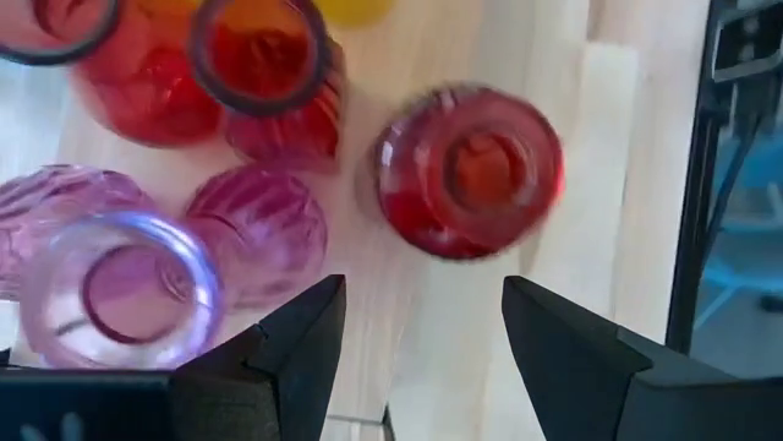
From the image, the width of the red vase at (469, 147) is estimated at 46mm.
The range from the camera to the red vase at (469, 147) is 95mm.
